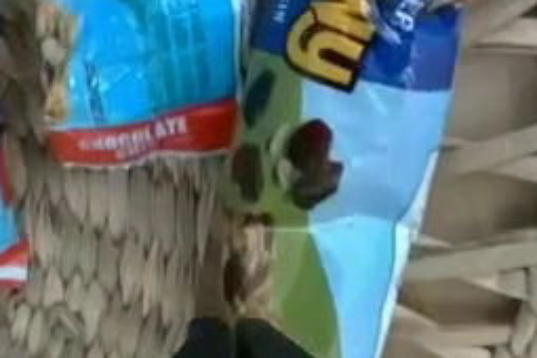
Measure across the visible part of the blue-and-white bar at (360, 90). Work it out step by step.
True span ≈ 3.1 cm
Endpoints: (250, 51), (446, 121)
Apparent span = sqrt((446 - 250)^2 + (121 - 51)^2) = 208 px
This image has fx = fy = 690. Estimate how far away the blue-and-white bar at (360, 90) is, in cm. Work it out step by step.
Depth = focal length * true span / apparent span = 690 * 3.1 / 208 = 10.3 cm
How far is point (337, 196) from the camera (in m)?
0.10
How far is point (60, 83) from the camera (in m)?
0.11
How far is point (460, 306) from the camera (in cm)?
12.4
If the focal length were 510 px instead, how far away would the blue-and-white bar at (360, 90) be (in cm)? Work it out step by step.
Depth = focal length * true span / apparent span = 510 * 3.1 / 208 = 7.6 cm
